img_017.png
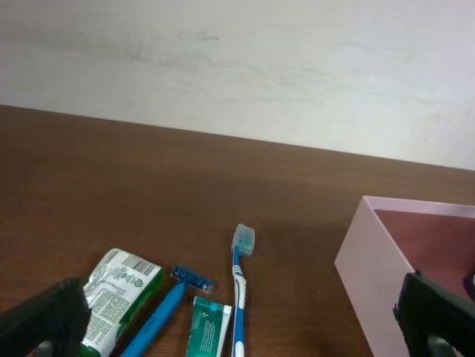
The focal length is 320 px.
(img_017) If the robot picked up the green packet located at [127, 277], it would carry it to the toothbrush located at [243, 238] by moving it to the right in the frame.
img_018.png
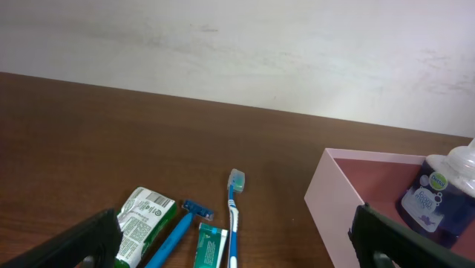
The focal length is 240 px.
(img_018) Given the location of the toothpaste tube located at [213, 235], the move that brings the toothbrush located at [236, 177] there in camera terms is 3 cm left, 5 cm down and 9 cm back.
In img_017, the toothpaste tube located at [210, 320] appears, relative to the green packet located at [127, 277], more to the right.
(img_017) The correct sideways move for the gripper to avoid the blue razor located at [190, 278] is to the right.
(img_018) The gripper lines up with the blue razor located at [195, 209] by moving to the left.
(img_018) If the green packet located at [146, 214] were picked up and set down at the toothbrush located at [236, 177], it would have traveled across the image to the right.
